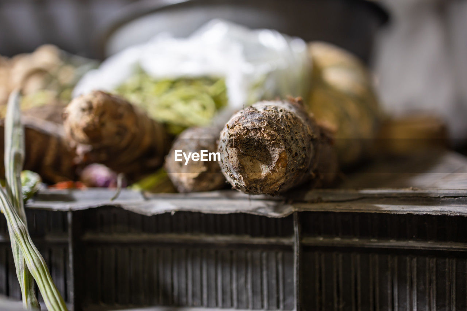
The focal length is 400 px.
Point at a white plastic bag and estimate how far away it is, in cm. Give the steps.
Location: (213, 59)
Opposite edges: (83, 77), (307, 61)
Apparent size = √((307 − 83)² + (77 − 61)²) = 225 px
Real size ≈ 27.0 cm
Distance = focal length × real size / apparent size = 400 × 27.0 / 225 = 48.0 cm
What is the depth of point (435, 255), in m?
0.288
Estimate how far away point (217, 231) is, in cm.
31.4
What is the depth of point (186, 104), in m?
0.448
